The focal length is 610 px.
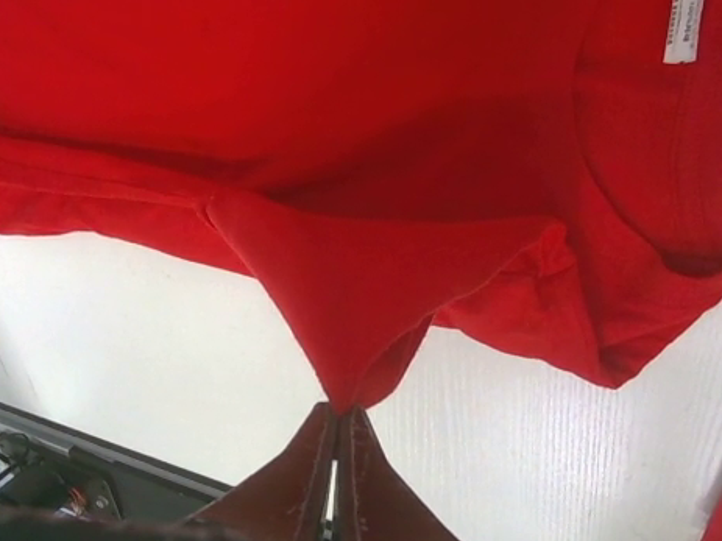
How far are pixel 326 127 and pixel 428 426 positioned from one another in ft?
0.69

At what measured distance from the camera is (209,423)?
50.1 centimetres

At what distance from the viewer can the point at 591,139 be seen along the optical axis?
0.927 feet

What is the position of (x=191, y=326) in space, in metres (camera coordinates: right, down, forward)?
(-0.124, 0.044, 0.456)

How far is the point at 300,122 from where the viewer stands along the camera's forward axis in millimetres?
334

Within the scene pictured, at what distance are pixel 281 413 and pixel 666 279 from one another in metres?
0.29

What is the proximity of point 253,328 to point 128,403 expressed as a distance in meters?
0.18

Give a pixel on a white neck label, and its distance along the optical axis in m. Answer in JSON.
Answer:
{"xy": [686, 22], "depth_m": 0.240}

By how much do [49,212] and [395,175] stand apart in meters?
0.28

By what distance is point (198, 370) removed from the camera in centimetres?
47.6

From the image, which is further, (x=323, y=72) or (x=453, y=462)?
(x=453, y=462)

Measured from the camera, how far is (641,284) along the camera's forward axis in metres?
0.30

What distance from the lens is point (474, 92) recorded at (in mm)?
292

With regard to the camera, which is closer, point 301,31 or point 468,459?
point 301,31

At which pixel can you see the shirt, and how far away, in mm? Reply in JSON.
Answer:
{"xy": [287, 81], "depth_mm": 328}

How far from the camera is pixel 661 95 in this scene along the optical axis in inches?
10.29

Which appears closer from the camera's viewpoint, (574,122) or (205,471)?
(574,122)

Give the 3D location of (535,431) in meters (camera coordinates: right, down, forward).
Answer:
(0.113, 0.103, 0.382)

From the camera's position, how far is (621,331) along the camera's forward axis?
0.31 metres
